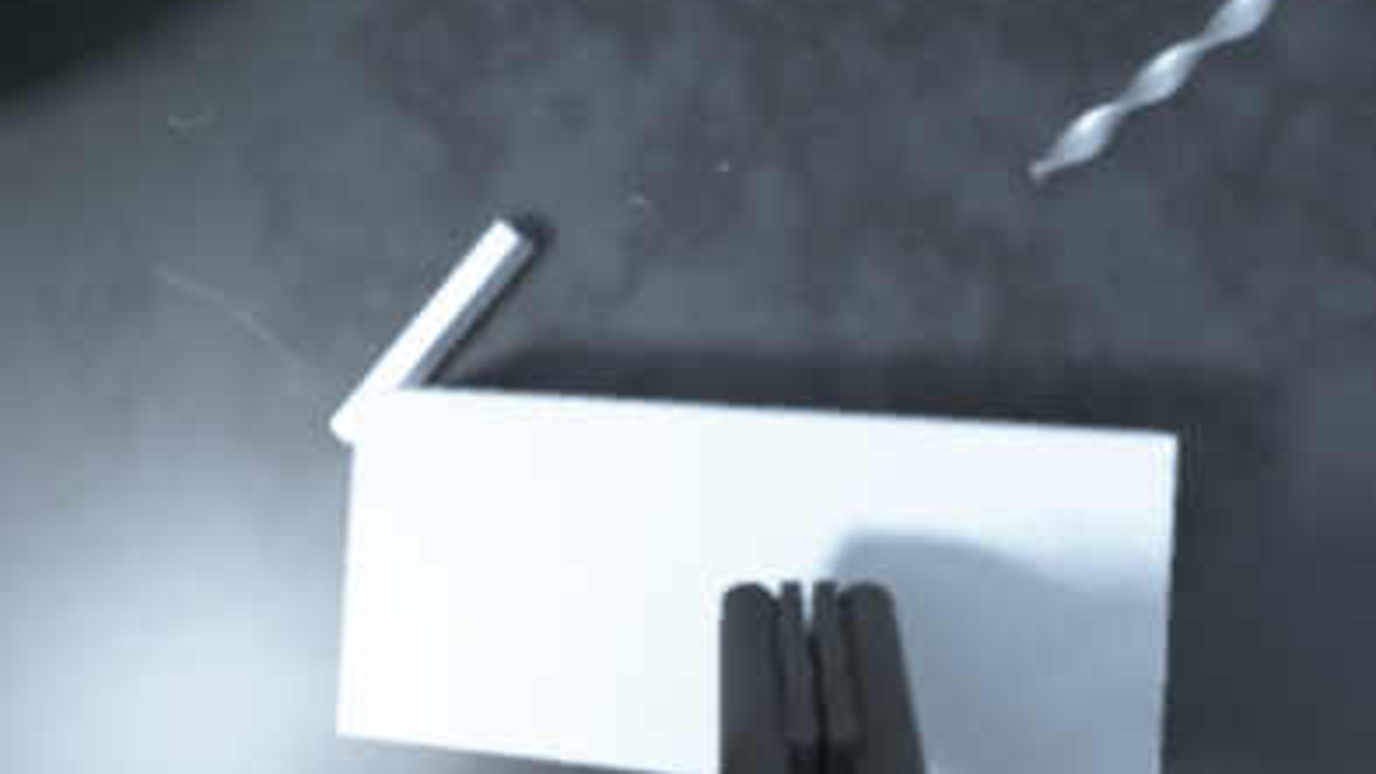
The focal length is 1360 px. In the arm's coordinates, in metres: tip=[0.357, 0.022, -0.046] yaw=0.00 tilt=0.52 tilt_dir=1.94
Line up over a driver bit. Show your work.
Driver bit: pixel (442, 316)
Where the gripper would land: (813, 649)
Error right in the picture: about -0.051 m
Error up in the picture: about 0.038 m
Picture right, in the arm's axes = (cos(yaw), sin(yaw)) = (cos(0.00), sin(0.00)) = (1.000, 0.000)
Picture up, in the arm's axes = (-sin(yaw), cos(yaw)) = (0.000, 1.000)
Move = error right * picture right + error up * picture up = -0.051 * (1.000, 0.000) + 0.038 * (0.000, 1.000) = (-0.051, 0.038) m
New position = tip + move = (0.357, 0.022) + (-0.051, 0.038) = (0.306, 0.060) m
Distance to move = sqrt((-0.051)^2 + 0.038^2) = 0.064 m
Lined up to begin with (within 0.02 m)? 0.064 >= 0.02, so no
